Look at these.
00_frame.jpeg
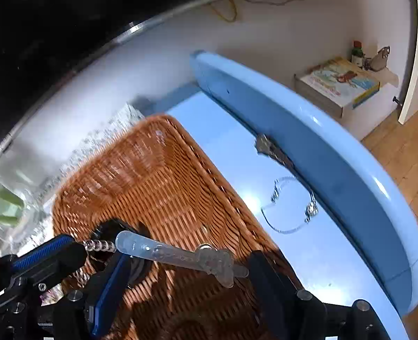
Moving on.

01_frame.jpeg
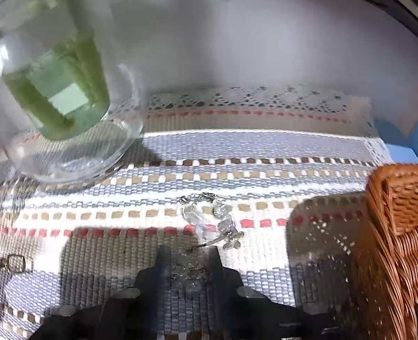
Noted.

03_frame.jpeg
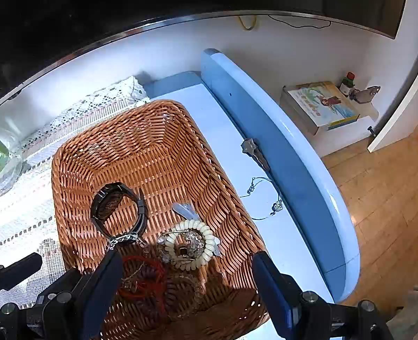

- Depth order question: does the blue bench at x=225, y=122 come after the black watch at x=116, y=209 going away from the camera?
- yes
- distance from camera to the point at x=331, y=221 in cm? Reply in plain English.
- Relative to the camera, the point at x=331, y=221 sits at a depth of 19.3 cm.
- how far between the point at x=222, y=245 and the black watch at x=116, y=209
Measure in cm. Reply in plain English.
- A straight line from the point at x=222, y=245 to the black watch at x=116, y=209 would be 13.8 cm long.
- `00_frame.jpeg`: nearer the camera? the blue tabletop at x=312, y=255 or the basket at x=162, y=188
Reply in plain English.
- Of the blue tabletop at x=312, y=255 and the basket at x=162, y=188, nearest the camera position is the blue tabletop.
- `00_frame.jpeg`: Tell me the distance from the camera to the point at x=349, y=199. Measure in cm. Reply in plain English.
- The camera is separated from the point at x=349, y=199 by 15.3 cm.
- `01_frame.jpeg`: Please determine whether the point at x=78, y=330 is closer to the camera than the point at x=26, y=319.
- yes
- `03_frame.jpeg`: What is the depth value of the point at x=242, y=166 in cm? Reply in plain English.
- The camera is separated from the point at x=242, y=166 by 30.2 cm.
